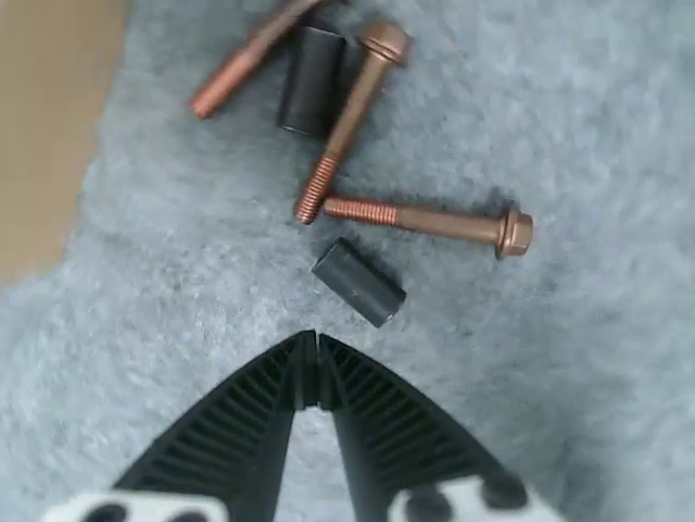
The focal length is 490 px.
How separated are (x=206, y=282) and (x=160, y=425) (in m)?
0.074

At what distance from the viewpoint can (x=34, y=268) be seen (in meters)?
0.201

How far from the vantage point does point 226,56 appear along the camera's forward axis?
0.607 feet

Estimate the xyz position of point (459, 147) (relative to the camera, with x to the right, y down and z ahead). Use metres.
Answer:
(0.042, -0.042, 0.182)

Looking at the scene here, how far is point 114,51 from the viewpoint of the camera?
185mm

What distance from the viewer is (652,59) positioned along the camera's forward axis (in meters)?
0.168

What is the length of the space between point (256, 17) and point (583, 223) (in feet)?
0.467

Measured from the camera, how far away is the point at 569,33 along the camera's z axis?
6.67 inches

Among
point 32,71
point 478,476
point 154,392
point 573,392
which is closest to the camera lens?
point 478,476

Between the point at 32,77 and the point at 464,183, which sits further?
the point at 464,183

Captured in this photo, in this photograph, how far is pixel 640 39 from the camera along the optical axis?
0.548 ft

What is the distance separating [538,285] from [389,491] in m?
0.129

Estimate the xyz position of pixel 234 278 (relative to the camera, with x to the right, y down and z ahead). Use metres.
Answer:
(-0.046, 0.007, 0.204)

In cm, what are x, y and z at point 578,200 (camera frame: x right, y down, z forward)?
(8.6, -2.2, 18.1)

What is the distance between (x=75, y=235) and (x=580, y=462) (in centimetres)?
23.2

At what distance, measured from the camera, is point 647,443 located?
19.9 cm

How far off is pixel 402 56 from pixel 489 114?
39 mm

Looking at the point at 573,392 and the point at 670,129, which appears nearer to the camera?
the point at 670,129

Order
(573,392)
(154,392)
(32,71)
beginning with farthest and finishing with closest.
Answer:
(154,392) > (573,392) > (32,71)

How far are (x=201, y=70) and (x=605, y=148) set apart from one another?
0.498ft

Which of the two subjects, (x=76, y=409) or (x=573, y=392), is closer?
(x=573, y=392)

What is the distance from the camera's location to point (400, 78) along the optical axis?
0.587 ft

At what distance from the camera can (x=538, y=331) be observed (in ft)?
0.635
